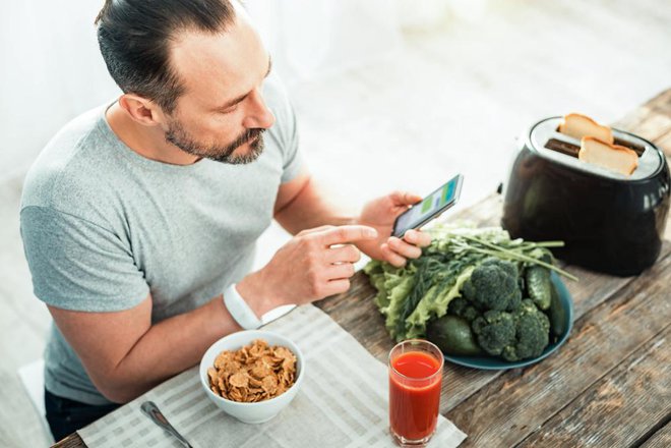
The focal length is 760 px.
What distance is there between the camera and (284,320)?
4.58ft

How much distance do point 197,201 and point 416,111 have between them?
2.21 m

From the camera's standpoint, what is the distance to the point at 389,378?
115 cm

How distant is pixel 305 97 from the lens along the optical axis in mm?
3697

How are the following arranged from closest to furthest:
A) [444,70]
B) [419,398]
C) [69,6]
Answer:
1. [419,398]
2. [69,6]
3. [444,70]

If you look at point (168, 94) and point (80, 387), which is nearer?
point (168, 94)

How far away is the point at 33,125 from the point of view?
3.22m

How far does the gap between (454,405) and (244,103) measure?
0.64 metres

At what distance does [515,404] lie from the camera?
1230 mm

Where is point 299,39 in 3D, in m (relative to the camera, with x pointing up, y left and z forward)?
(0.90, 0.18, 3.71)

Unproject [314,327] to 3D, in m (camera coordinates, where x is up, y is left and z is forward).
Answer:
(-0.19, 0.04, 1.38)

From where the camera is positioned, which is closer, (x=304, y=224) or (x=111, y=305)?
(x=111, y=305)

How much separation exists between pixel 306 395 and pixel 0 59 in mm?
2380

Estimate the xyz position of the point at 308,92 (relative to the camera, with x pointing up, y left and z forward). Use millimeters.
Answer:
(650, 133, 3734)

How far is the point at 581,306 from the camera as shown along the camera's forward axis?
141 cm

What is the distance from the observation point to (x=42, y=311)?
2611 millimetres

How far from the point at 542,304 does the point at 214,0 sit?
0.76m

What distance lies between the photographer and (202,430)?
1200 mm

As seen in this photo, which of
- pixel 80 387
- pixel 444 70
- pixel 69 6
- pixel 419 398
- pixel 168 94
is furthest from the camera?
pixel 444 70

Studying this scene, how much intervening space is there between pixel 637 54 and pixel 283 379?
3.36m

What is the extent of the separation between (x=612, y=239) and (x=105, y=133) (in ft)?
3.17

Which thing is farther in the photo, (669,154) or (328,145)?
(328,145)

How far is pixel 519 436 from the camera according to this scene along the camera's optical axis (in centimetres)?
118
